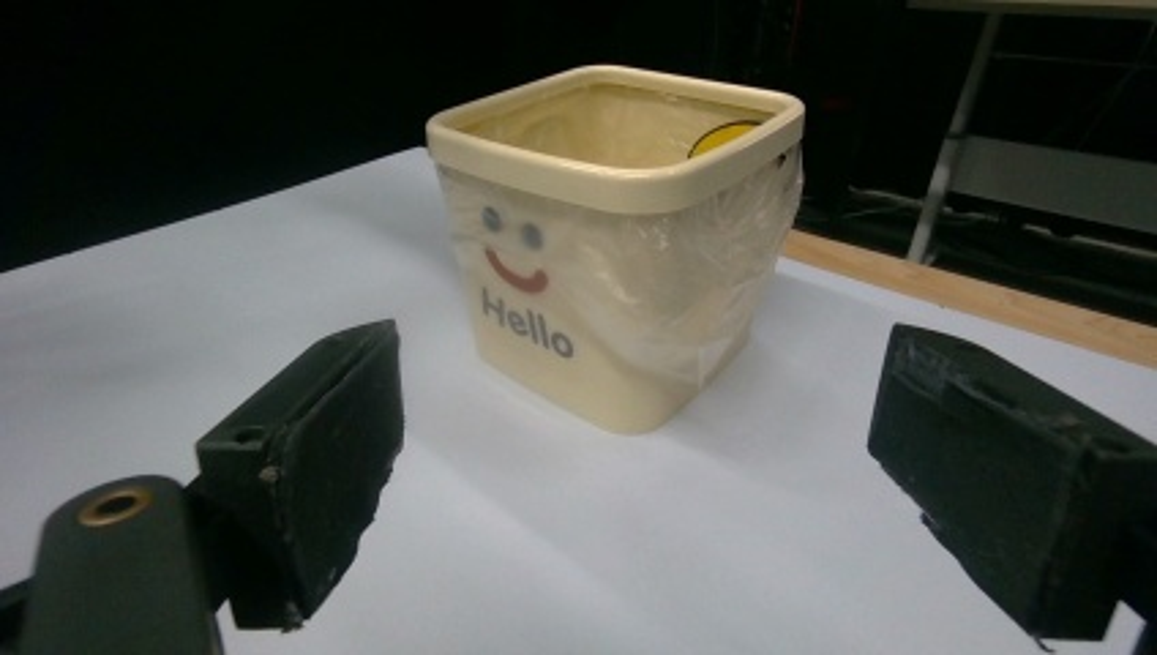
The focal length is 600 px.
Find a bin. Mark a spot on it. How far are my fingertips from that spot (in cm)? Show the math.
Where the fingertips would meet: pixel (624, 361), depth ≈ 11.2 cm
Bin: pixel (620, 176), depth ≈ 23.6 cm
Forward = object depth − fingertip depth = 23.6 − 11.2 = 12.4 cm
Right of the fingertips ≈ 0.8 cm
Down from the fingertips ≈ -6.6 cm
Distance = √(forward² + right² + down²) = √(12.4² + 0.8² + (-6.6)²) = 14.1 cm
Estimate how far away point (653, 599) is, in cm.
24.4
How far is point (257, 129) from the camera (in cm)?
85.7
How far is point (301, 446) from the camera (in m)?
0.064
